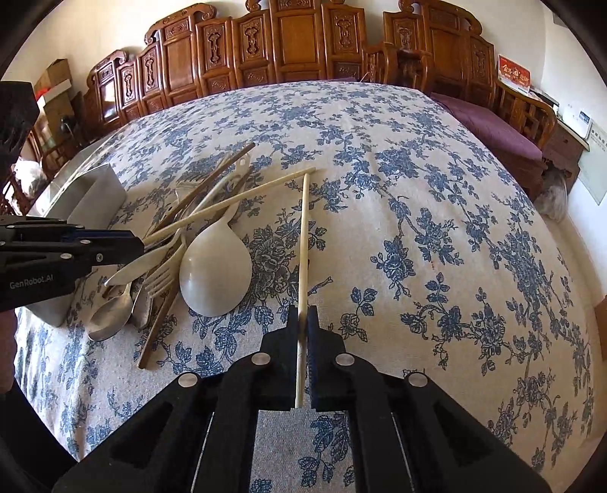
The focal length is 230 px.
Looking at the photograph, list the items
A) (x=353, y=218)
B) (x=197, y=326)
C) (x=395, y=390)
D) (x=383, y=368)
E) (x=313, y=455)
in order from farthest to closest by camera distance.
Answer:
(x=353, y=218)
(x=197, y=326)
(x=383, y=368)
(x=313, y=455)
(x=395, y=390)

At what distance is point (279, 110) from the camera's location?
0.357 metres

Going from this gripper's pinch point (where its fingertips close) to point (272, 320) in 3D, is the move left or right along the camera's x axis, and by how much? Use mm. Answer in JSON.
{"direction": "left", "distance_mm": 19}

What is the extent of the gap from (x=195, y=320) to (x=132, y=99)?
5.844ft

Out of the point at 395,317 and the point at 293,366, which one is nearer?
the point at 293,366

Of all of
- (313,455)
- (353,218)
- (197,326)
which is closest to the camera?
(313,455)

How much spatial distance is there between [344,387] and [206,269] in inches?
4.18

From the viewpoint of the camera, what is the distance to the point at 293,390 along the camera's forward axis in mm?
71

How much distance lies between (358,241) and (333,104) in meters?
0.339

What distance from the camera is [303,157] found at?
24.3cm

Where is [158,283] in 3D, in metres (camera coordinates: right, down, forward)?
(-0.103, 0.020, 0.145)

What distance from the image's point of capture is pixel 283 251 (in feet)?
0.547

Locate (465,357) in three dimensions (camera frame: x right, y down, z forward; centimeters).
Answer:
(10.0, 6.2, 10.8)

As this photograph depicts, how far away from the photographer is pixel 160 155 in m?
0.306

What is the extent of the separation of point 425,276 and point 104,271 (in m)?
0.281

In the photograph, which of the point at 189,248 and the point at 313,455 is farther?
the point at 189,248

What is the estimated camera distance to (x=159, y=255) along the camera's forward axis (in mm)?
149

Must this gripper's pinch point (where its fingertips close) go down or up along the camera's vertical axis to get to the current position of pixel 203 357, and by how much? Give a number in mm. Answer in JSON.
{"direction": "down", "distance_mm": 25}

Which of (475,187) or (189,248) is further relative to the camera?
(475,187)

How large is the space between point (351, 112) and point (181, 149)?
11.17 inches

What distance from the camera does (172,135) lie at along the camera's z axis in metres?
0.360

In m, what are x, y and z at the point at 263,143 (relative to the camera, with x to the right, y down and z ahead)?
(-0.049, -0.144, 0.274)

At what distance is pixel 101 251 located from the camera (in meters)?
0.104

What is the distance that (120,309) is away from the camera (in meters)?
0.137

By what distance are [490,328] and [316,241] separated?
14.3 centimetres

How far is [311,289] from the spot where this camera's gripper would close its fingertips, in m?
0.024

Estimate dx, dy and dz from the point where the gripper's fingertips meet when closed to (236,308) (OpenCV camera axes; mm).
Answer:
(-43, -3, 13)
